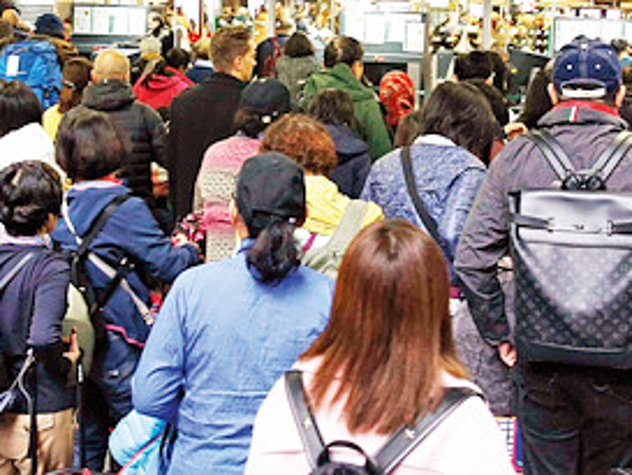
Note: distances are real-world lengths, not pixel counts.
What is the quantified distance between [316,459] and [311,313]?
68cm

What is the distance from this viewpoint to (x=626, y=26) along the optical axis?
45.4 feet

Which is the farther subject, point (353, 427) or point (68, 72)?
point (68, 72)

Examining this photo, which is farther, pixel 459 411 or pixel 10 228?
pixel 10 228

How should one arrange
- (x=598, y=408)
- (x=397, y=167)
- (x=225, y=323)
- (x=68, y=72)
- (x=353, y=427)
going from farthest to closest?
1. (x=68, y=72)
2. (x=397, y=167)
3. (x=598, y=408)
4. (x=225, y=323)
5. (x=353, y=427)

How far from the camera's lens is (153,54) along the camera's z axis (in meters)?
9.69

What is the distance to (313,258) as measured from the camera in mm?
3957

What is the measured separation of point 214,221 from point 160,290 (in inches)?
28.2

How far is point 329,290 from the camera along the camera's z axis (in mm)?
2955

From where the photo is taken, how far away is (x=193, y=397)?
9.48ft

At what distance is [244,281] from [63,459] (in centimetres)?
137

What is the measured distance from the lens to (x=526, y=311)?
11.8ft

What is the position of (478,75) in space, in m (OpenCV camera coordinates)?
(0.99, -0.99, 7.47)

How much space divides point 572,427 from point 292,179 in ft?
4.41

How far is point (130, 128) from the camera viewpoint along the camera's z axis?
6.10 metres

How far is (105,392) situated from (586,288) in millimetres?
1602

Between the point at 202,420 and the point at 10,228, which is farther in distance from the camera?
the point at 10,228

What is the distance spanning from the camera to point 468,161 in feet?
15.1

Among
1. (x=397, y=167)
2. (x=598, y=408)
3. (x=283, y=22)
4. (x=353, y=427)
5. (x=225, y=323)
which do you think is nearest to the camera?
(x=353, y=427)

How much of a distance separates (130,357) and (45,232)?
51 cm

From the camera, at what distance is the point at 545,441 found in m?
3.73

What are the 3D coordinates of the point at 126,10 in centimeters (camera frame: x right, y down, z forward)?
(-238, -285, 1538)

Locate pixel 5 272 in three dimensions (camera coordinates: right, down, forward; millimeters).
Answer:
(-938, 104, 3737)
